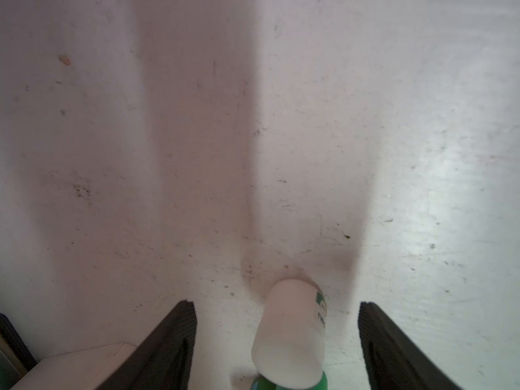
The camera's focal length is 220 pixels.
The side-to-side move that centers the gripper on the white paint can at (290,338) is 3mm to the right.
